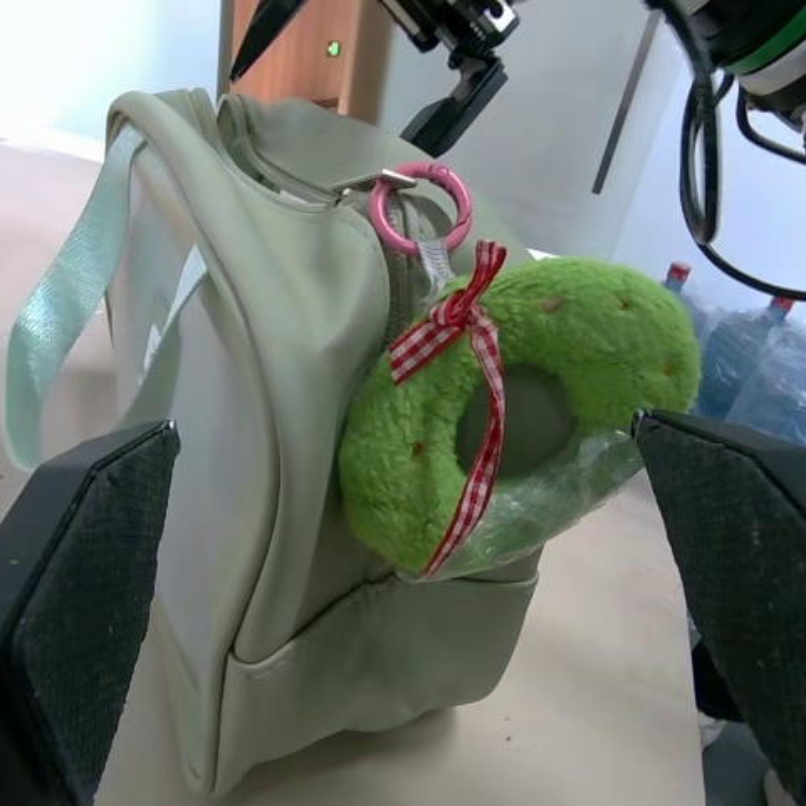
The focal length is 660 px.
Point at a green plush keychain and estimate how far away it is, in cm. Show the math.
Location: (593, 340)
Endpoints: (384, 555), (634, 271)
Size in pixels = √((634 − 384)² + (555 − 271)²) = 378 px
Real size ≈ 7.6 cm
Depth = focal length × real size ÷ size in pixels = 660 × 7.6 ÷ 378 = 13.3 cm
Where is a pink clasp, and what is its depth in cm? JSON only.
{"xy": [434, 172], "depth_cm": 16.0}
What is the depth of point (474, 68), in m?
0.302
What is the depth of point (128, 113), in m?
0.172
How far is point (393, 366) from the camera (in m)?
0.134
